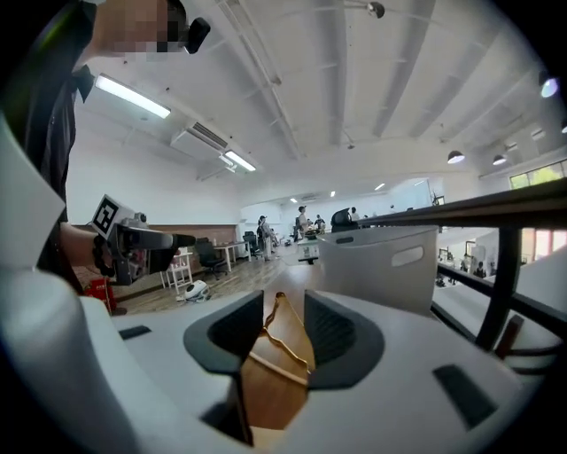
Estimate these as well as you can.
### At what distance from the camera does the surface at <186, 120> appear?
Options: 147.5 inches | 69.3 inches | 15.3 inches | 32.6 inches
69.3 inches

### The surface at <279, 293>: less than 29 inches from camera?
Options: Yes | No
Yes

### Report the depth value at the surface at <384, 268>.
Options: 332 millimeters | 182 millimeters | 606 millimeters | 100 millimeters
182 millimeters

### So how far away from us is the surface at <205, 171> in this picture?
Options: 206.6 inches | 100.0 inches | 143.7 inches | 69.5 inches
143.7 inches

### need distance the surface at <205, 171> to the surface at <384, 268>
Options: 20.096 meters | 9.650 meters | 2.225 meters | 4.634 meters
4.634 meters

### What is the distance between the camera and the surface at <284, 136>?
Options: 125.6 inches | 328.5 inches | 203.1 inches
125.6 inches

